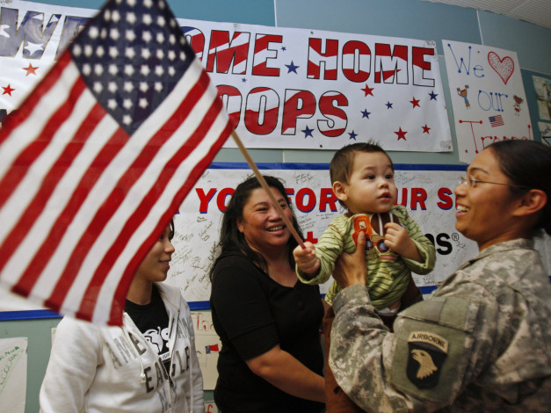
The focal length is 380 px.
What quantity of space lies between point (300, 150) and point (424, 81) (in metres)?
1.11

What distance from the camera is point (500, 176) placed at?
106 centimetres

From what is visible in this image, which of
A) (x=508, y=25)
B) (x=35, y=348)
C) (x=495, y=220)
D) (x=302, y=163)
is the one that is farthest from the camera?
(x=508, y=25)

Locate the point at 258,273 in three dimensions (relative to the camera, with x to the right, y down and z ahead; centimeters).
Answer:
(-7, 27, 154)

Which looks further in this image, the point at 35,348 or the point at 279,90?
the point at 279,90

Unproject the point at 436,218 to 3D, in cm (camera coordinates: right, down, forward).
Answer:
(113, 8, 273)

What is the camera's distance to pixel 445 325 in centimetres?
88

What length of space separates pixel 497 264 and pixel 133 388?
1158mm

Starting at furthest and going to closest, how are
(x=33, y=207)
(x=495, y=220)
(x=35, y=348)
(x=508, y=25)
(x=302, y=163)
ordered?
(x=508, y=25) → (x=302, y=163) → (x=35, y=348) → (x=495, y=220) → (x=33, y=207)

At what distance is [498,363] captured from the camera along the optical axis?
0.87m

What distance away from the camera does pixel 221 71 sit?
247 centimetres

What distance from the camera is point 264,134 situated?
2.48 meters

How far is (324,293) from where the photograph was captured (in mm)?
2425

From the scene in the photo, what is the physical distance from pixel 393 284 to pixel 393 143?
157cm

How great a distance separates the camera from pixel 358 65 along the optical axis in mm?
2719

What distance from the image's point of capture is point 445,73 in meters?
2.92

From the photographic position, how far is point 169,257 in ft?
5.08

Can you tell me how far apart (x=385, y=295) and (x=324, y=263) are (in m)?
0.26

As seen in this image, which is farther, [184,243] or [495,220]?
[184,243]

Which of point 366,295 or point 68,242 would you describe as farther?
point 366,295

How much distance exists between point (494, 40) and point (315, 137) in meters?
1.84

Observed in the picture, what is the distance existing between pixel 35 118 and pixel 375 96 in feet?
7.80

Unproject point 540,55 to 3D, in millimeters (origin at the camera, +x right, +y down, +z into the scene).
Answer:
(2239, -1277, 3302)
